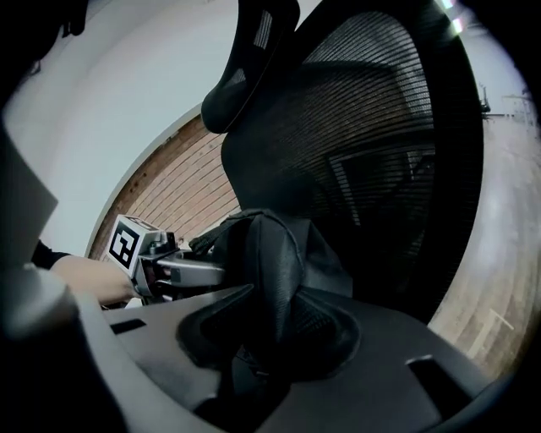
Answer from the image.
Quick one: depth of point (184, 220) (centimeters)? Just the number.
82.7
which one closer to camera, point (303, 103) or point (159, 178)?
point (303, 103)
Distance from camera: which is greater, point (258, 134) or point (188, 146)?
point (188, 146)
